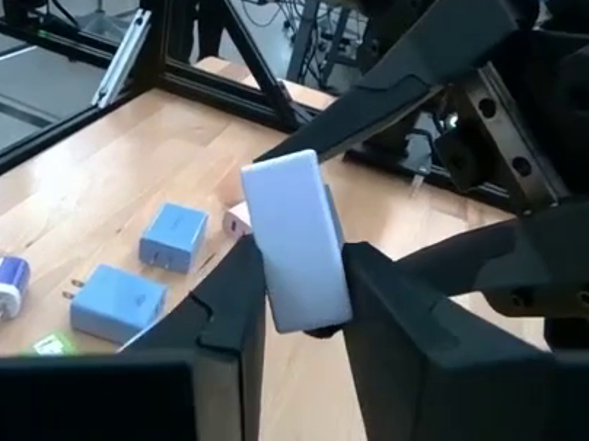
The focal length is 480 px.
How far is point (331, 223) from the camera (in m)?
0.10
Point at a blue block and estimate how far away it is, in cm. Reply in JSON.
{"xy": [171, 239], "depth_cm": 40.4}
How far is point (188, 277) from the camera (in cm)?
40.9
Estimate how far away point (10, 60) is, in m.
2.63
